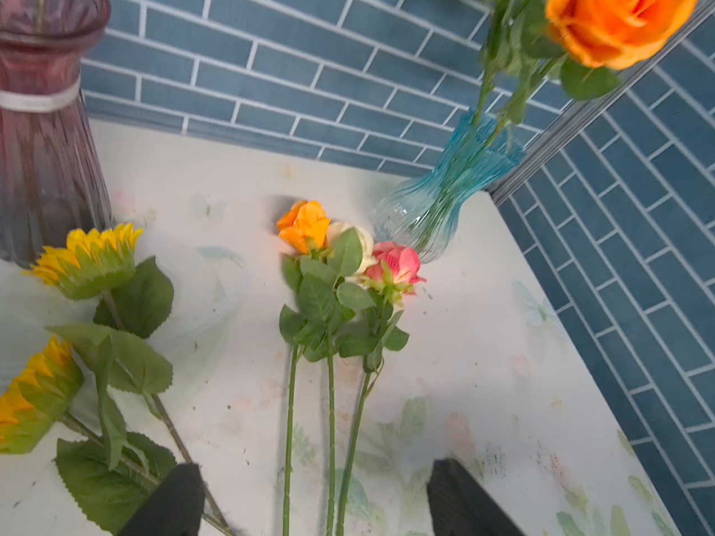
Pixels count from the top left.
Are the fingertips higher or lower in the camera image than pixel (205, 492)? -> higher
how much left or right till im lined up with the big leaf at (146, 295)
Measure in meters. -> 0.153 m left
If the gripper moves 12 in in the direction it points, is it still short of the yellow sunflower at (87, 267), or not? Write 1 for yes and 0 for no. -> 0
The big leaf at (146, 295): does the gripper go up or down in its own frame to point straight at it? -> down
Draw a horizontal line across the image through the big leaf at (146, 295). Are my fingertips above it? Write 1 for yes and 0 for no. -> 0
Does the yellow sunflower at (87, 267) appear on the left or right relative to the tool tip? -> left
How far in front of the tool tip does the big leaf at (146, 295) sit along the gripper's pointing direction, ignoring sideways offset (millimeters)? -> around 227 mm
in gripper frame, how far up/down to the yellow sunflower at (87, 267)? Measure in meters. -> 0.060 m down
